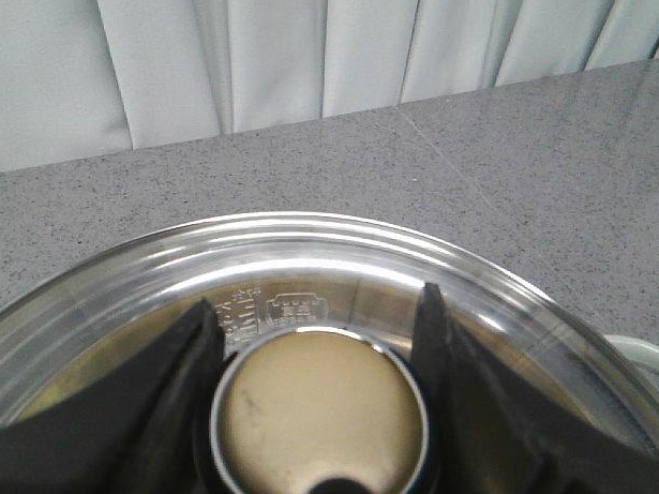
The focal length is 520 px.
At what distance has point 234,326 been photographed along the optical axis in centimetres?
21.1

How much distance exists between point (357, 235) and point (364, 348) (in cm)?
11.2

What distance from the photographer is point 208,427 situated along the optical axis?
9.6cm

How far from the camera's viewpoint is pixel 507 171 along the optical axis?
1.615 ft

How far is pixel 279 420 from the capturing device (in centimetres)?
9.4

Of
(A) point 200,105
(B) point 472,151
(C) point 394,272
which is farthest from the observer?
(B) point 472,151

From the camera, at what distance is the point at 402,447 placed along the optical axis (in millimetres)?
93

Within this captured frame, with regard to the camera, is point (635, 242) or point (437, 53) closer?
point (635, 242)

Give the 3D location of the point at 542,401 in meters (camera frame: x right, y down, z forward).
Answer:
(0.033, 0.024, 0.082)

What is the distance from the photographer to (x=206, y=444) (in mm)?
95

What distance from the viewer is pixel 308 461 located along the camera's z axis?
3.50 inches

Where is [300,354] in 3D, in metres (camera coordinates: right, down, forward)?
(-0.006, 0.021, 0.104)

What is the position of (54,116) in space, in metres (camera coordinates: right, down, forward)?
(-0.227, -0.108, 0.433)

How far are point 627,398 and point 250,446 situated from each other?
5.39 inches

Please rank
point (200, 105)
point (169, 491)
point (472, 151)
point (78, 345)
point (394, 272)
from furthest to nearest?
point (472, 151), point (200, 105), point (394, 272), point (78, 345), point (169, 491)

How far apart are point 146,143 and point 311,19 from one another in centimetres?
19.0

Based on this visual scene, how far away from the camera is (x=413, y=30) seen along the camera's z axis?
519 millimetres

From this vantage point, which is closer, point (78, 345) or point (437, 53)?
point (78, 345)

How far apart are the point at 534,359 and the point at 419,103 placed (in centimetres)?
43.5

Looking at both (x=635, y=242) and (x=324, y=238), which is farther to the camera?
(x=635, y=242)

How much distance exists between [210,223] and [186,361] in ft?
0.397

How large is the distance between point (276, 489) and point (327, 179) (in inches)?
15.57

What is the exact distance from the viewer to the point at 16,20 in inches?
14.66
